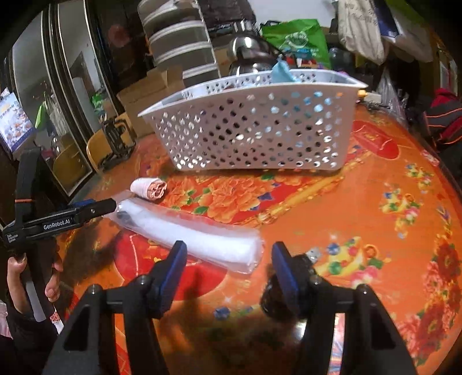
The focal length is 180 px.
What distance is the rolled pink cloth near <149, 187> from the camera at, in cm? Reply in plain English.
The rolled pink cloth near <149, 187> is at a depth of 24.4 cm.
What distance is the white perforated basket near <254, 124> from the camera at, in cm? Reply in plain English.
The white perforated basket near <254, 124> is at a depth of 18.4 cm.
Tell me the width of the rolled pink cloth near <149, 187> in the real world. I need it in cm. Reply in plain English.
Side to side, the width of the rolled pink cloth near <149, 187> is about 3.4 cm.
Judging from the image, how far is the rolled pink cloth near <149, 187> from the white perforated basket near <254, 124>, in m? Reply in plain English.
The white perforated basket near <254, 124> lies at a distance from the rolled pink cloth near <149, 187> of about 0.172 m.
